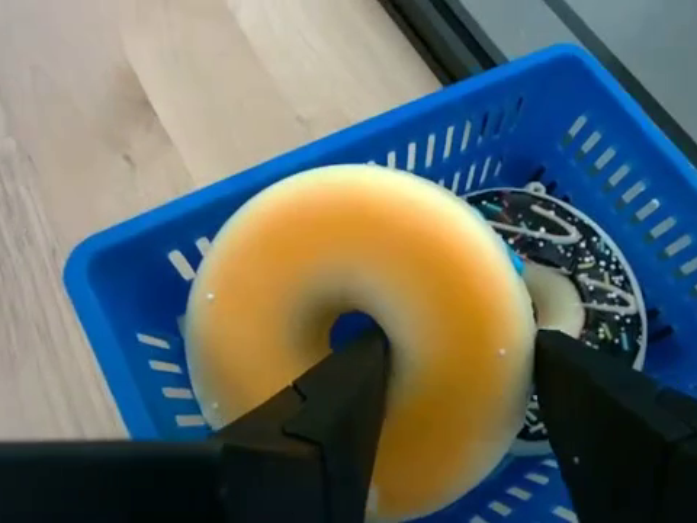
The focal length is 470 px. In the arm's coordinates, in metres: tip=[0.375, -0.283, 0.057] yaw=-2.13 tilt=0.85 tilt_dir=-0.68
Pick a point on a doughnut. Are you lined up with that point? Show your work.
Doughnut: at (356, 238)
Spot straight below the gripper: (456, 342)
Offset right in the image ≈ -0.025 m
Offset up in the image ≈ 0.015 m
Image right, in the arm's axes = (cos(yaw), sin(yaw)) = (cos(-2.13), sin(-2.13)) = (-0.531, -0.848)
Image up, in the arm's axes = (-sin(yaw), cos(yaw)) = (0.848, -0.531)
Move = offset right * image right + offset up * image up = -0.025 * (-0.531, -0.848) + 0.015 * (0.848, -0.531) = (0.026, 0.013) m
Goal = tip + move = (0.375, -0.283) + (0.026, 0.013) = (0.401, -0.270) m
Distance to move = sqrt(0.026^2 + 0.013^2) = 0.029 m
Lined up (within 0.02 m)? 0.029 >= 0.02, so no
